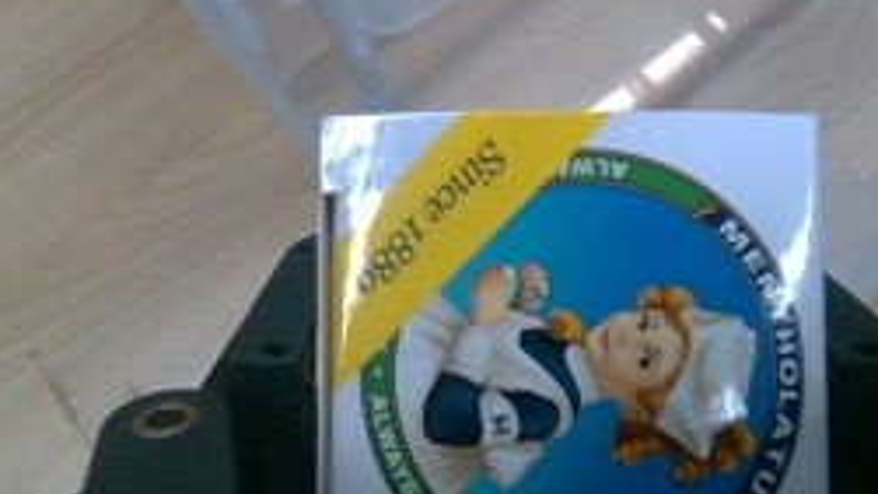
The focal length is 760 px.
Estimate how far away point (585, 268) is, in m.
0.07
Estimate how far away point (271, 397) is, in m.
0.07
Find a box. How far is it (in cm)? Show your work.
Location: (571, 355)
Endpoints: (320, 376), (823, 376)
Size in the image = 823 - 320 = 503 px
Physical size: about 4.8 cm
Distance = focal length * physical size / size in the image = 760 * 4.8 / 503 = 7.3 cm
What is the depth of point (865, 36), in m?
0.30
